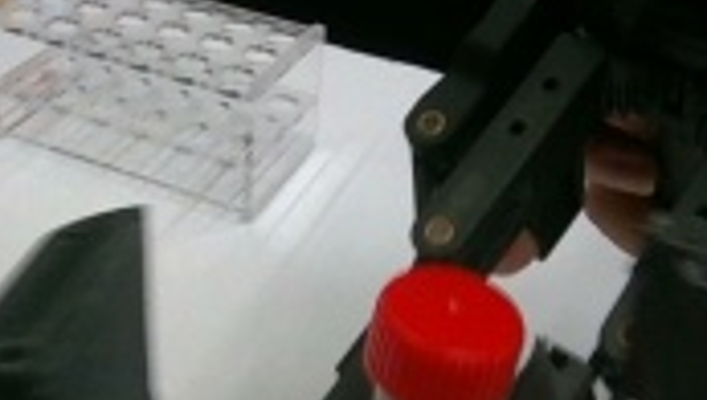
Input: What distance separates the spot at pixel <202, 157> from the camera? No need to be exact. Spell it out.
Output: forty-seven centimetres
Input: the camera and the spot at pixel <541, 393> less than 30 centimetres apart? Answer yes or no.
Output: yes
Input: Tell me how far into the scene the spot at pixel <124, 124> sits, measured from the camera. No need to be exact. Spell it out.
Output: forty-eight centimetres
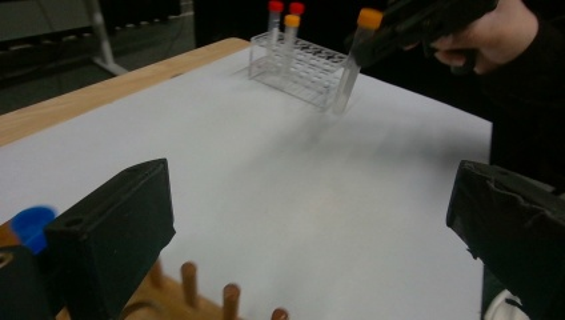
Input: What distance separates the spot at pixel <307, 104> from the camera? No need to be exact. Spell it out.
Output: forty-nine centimetres
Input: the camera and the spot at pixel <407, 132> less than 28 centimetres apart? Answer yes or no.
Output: no
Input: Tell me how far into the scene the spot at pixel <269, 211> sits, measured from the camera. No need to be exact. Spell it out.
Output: thirty-one centimetres
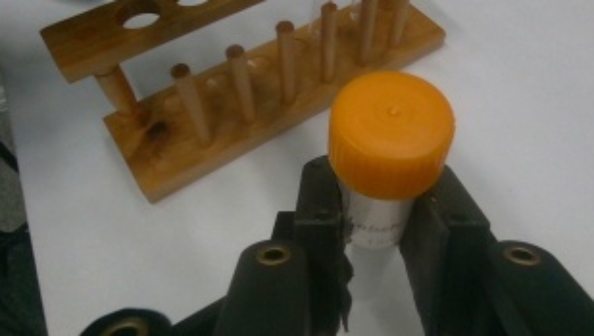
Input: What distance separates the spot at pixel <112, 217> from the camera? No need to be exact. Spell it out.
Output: twenty-five centimetres
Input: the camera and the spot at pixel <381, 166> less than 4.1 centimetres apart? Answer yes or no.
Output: no
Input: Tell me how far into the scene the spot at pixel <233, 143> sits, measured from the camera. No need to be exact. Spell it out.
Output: twenty-six centimetres
